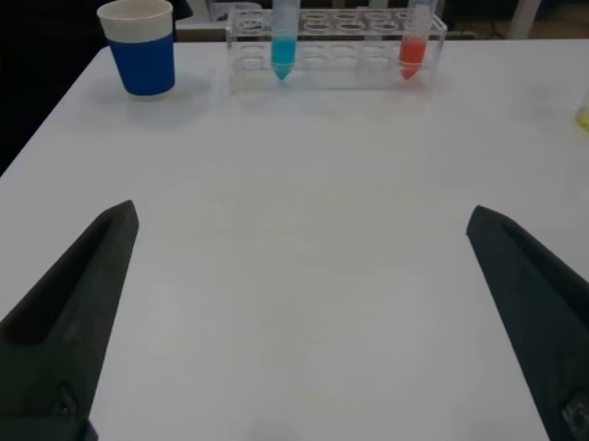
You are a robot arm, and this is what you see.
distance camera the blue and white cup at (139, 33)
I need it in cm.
42.6
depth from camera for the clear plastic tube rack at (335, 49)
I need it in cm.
57.5
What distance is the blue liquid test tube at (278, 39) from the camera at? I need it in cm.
46.2
